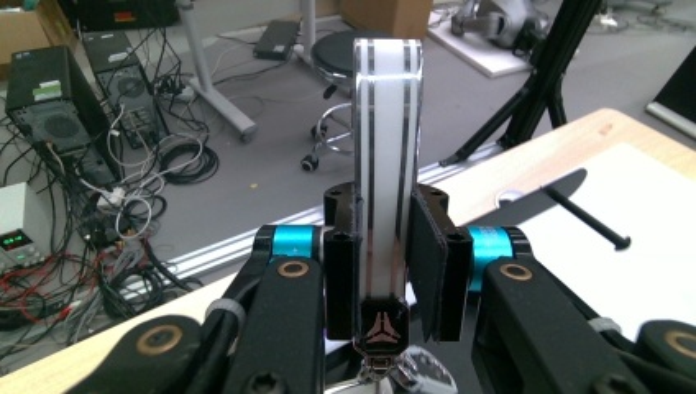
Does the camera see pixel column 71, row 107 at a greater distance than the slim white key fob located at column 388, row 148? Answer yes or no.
Yes
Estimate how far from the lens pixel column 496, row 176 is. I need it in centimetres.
I'd estimate 50.4 centimetres.
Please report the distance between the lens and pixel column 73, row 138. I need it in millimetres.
I'd estimate 1147 millimetres.
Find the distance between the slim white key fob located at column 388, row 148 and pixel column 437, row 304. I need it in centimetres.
Looks like 3.9 centimetres.
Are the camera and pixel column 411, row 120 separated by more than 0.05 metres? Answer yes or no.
Yes
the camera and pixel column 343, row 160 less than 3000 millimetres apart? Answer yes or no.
Yes
